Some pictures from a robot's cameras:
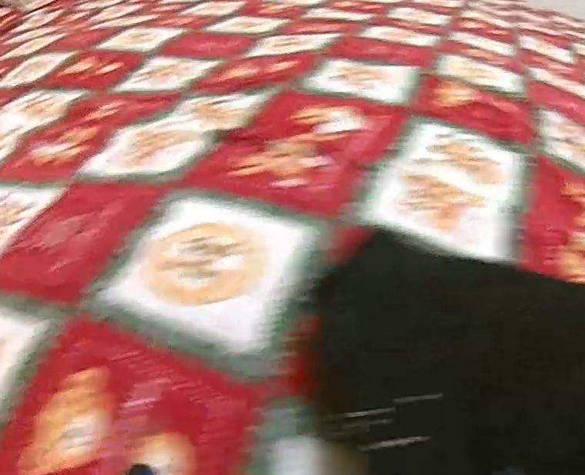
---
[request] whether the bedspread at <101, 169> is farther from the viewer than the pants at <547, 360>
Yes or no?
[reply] Yes.
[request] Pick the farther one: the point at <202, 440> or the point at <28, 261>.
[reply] point at <28, 261>
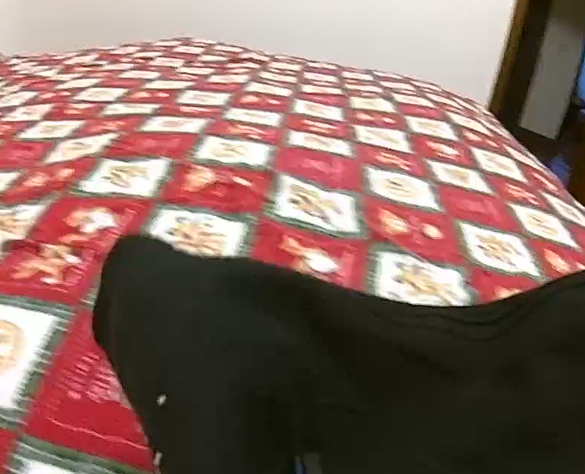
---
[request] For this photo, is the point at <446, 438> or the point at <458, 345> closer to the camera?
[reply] point at <446, 438>
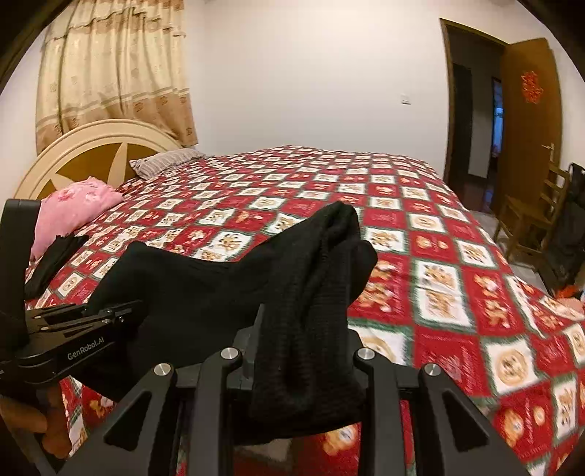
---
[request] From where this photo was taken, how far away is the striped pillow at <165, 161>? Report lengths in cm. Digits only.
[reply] 131.2
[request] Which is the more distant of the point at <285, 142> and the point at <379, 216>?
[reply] point at <285, 142>
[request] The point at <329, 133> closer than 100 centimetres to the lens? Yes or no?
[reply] No.
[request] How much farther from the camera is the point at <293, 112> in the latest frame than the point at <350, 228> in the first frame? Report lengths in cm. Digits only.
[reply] 158.2
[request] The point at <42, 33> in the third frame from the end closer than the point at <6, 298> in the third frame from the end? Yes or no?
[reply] No.
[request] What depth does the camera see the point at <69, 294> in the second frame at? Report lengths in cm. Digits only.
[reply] 28.2
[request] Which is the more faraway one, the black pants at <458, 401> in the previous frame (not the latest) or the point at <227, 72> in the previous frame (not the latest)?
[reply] point at <227, 72> in the previous frame (not the latest)
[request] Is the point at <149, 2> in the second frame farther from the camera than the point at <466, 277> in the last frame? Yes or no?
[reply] Yes.
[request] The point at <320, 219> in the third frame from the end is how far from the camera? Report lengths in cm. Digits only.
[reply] 23.4
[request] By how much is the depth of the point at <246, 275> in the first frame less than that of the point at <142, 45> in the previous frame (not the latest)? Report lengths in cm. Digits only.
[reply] 109.3
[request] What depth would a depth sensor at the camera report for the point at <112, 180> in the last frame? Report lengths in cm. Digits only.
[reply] 114.0
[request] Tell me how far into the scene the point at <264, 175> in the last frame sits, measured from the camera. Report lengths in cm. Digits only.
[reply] 86.2
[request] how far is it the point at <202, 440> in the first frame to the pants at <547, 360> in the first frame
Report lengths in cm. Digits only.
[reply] 11.8
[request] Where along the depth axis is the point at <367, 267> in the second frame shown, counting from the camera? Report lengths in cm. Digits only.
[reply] 36.1
